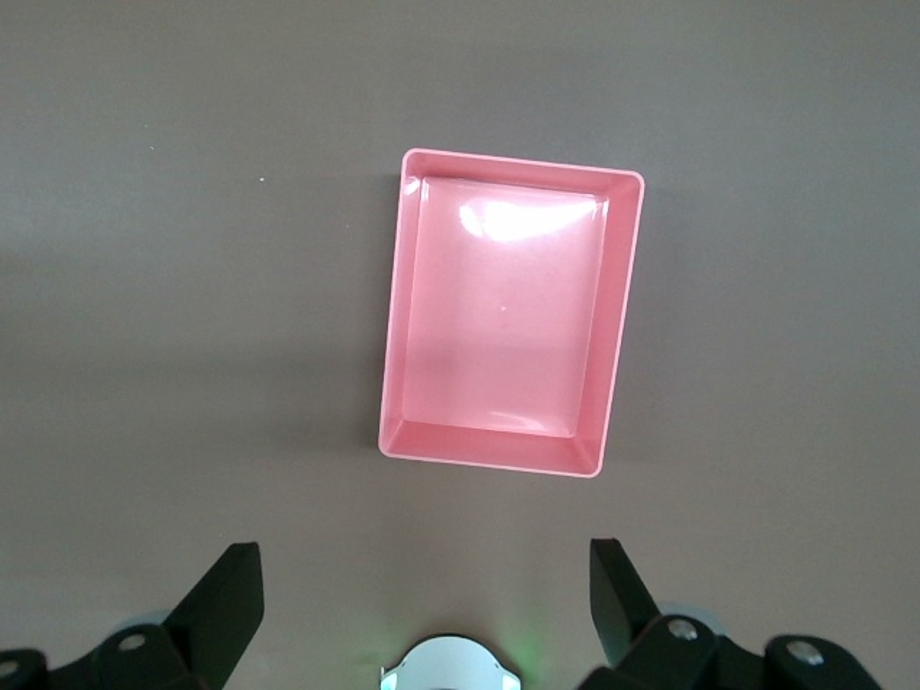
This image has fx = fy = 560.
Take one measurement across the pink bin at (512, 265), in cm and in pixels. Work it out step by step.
Real span ≈ 32.5 cm
Edge pixels: (492, 466), (524, 161)
Apparent span = √((524 - 492)² + (466 - 161)²) = 307 px
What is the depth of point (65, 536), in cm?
74.1
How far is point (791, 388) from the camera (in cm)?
67.5
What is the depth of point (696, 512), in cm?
70.6
